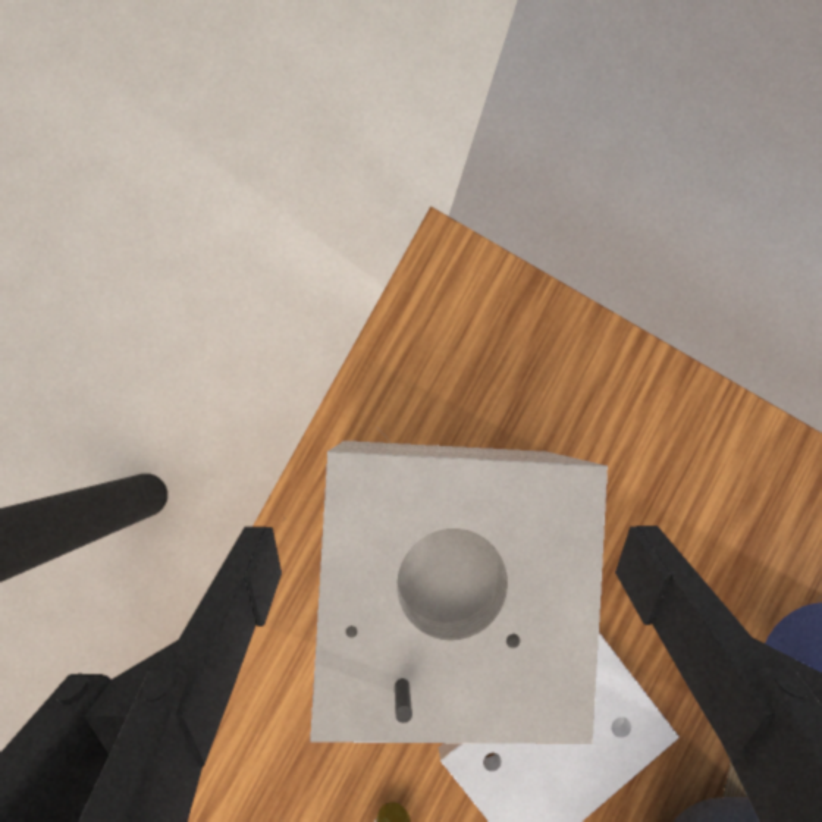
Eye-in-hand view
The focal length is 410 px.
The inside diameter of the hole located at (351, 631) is 0.5 centimeters.
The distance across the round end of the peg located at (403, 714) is 0.6 centimeters.
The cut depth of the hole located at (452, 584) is 1.4 centimeters.
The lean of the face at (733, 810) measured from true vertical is 32 deg.
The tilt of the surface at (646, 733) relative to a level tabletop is 0 deg.
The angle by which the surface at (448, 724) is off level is 0 deg.
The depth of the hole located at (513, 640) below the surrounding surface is 0.5 centimeters.
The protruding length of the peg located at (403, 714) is 1.5 centimeters.
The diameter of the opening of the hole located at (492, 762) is 1.0 centimeters.
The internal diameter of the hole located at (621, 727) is 1.1 centimeters.
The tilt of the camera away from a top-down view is 4 deg.
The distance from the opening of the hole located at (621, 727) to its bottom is 0.7 centimeters.
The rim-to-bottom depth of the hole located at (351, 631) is 0.4 centimeters.
